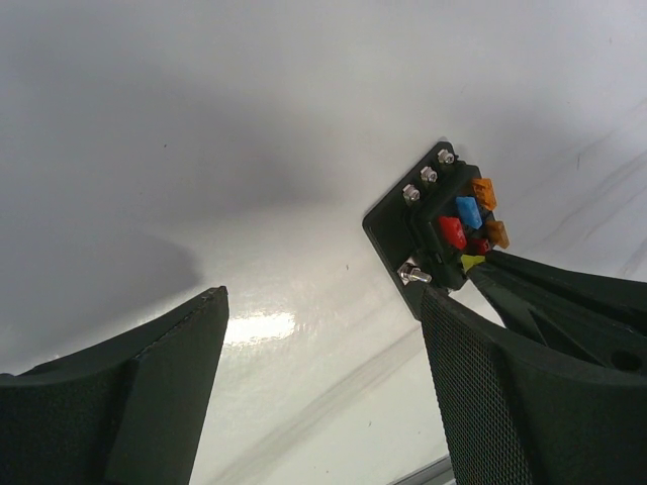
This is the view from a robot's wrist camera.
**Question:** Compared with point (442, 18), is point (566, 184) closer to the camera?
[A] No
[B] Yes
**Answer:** [A] No

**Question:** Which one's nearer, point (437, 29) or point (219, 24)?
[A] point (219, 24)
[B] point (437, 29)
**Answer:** [A] point (219, 24)

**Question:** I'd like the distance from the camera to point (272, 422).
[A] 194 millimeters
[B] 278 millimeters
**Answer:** [A] 194 millimeters

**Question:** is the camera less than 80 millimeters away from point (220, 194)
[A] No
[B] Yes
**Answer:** [A] No

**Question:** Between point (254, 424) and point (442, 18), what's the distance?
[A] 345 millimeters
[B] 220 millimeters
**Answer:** [B] 220 millimeters

